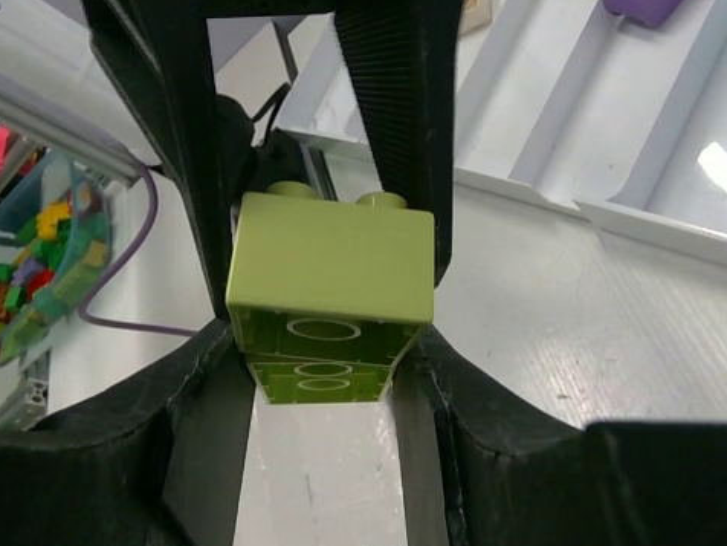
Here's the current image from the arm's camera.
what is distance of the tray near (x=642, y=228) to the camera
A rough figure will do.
Approximately 14in.
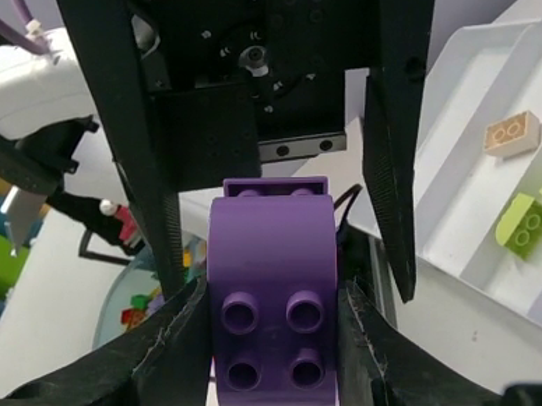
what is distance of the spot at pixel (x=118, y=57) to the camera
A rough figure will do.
Approximately 7in.
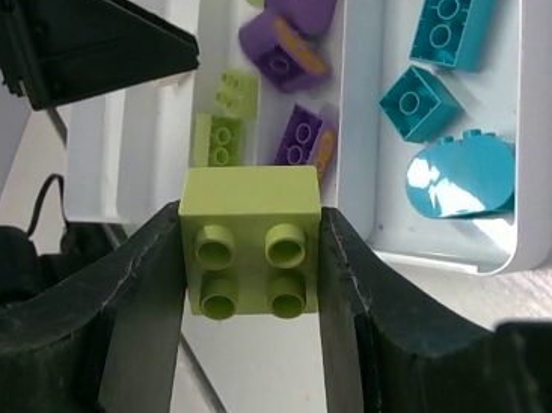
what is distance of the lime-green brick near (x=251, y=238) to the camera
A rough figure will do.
Approximately 6in.
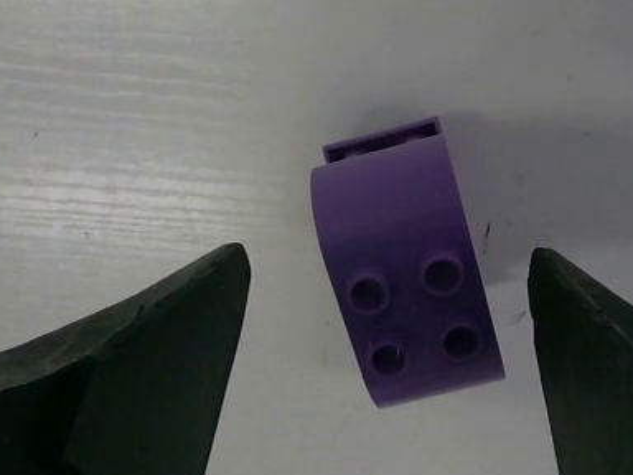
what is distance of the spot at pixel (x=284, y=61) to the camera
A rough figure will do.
Approximately 7in.
